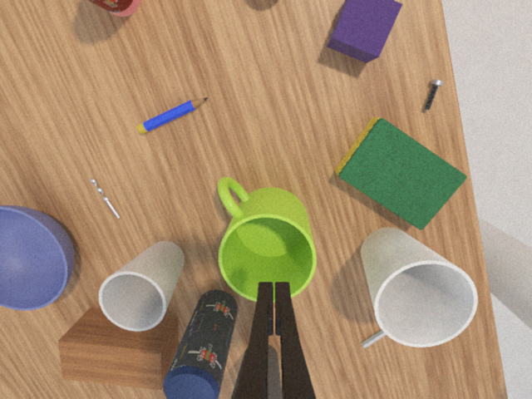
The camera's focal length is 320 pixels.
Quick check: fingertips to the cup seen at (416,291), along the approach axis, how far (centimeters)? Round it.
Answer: 16 centimeters
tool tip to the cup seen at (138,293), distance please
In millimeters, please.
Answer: 250 millimeters
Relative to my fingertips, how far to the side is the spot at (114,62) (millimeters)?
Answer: left 170 millimeters
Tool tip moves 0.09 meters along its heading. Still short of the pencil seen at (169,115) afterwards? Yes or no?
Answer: yes
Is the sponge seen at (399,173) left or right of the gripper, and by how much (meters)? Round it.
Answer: right 0.13 meters
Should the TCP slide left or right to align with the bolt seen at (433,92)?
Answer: right
